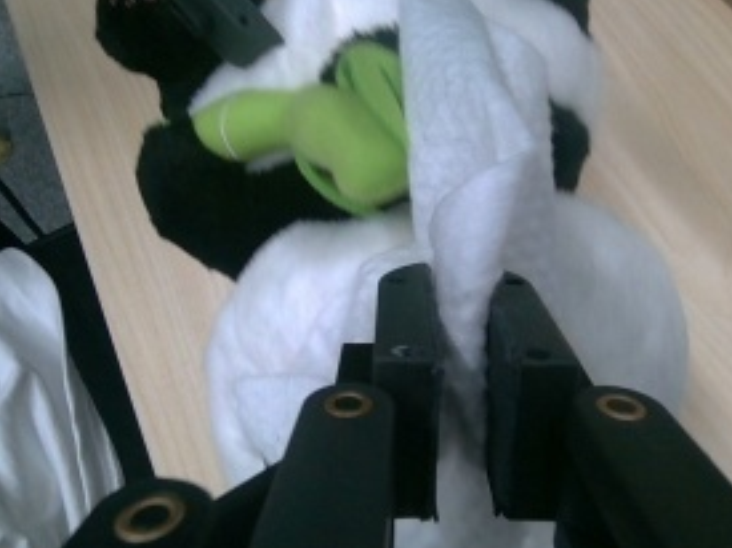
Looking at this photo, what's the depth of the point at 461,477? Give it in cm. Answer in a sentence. The estimated depth of the point at 461,477 from the camera is 8.7 centimeters.
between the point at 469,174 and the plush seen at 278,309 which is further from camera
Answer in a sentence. Between the point at 469,174 and the plush seen at 278,309, the greater distance from the camera belongs to the plush seen at 278,309.
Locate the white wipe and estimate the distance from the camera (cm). 480,150, 10.1 centimeters
